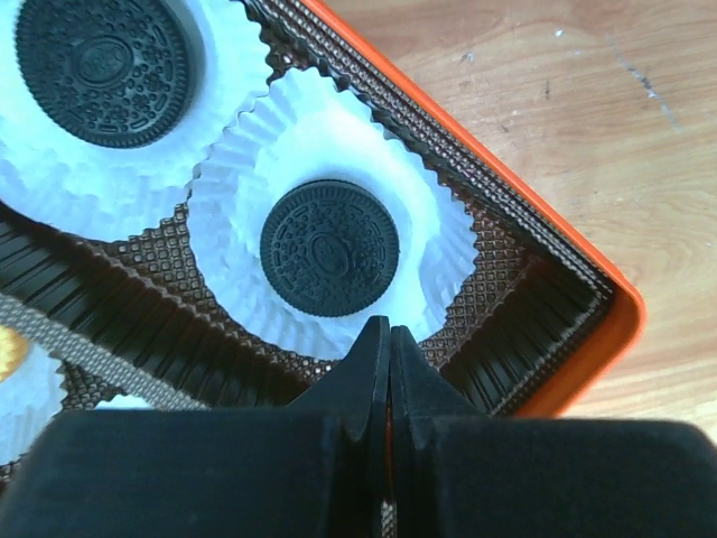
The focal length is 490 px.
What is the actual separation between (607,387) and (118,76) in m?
0.213

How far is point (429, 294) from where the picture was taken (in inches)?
6.80

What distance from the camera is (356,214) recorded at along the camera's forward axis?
159 millimetres

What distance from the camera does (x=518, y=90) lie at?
15.7 cm

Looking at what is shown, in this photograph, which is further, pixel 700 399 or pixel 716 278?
pixel 700 399

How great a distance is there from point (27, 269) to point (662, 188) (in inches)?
8.29

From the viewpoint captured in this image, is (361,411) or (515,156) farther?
(515,156)

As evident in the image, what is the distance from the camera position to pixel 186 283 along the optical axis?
170 millimetres

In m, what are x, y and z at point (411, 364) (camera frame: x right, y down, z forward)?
(0.012, 0.021, 0.106)

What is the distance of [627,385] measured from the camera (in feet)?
0.652

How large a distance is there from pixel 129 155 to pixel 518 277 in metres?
0.136

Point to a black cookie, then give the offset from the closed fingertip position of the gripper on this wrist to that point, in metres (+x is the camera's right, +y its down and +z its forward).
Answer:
[329,248], offset (-0.018, -0.027, 0.012)

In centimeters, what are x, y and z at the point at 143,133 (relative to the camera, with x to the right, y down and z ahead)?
(-6.4, -4.1, 15.0)

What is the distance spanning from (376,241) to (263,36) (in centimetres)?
7.1

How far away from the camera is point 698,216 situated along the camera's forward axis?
0.570 feet

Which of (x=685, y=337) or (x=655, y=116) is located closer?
(x=655, y=116)

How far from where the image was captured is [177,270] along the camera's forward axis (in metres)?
0.168

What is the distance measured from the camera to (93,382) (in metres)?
0.175
